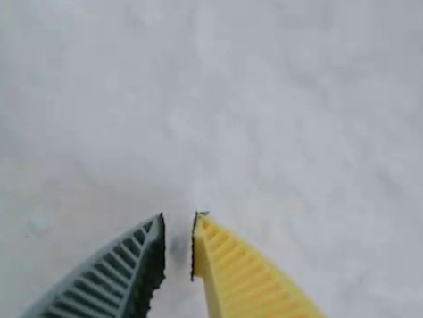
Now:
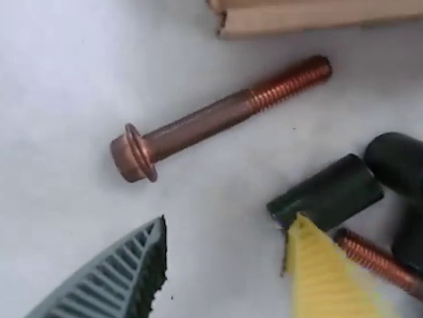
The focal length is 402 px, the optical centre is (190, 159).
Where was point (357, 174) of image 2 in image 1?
out of view
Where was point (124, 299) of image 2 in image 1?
on the gripper
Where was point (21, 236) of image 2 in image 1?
[275, 56]
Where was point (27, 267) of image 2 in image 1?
[282, 94]
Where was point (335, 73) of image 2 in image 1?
out of view
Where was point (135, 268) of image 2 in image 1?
on the gripper
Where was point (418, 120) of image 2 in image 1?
out of view
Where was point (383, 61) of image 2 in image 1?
out of view
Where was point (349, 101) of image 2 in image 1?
out of view
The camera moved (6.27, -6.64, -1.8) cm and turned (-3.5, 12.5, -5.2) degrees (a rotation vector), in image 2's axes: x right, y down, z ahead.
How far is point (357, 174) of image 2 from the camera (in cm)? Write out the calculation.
In image 1: out of view, so can't triangulate
Estimated depth ≈ 13.0 cm
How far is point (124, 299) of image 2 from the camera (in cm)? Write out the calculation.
In image 1: it moves with the camera, so can't triangulate
Estimated depth ≈ 9.2 cm
